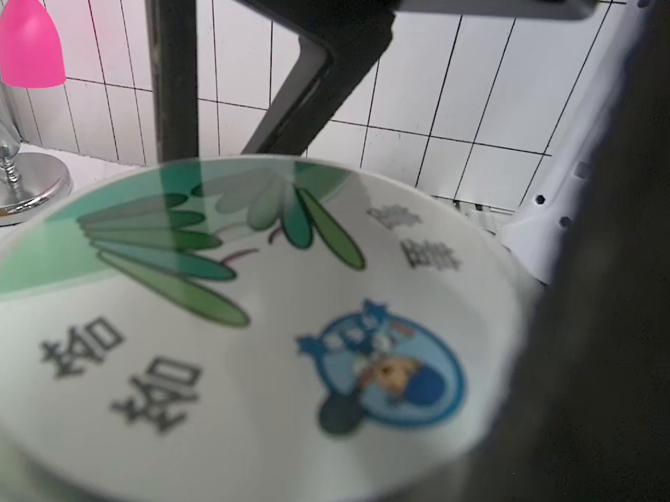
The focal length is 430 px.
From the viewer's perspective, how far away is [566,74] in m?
0.534

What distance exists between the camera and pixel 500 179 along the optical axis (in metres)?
0.618

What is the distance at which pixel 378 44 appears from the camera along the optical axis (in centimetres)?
11.4

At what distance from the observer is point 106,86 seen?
1.882 feet

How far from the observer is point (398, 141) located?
1.978ft

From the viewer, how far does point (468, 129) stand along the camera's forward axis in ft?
1.918
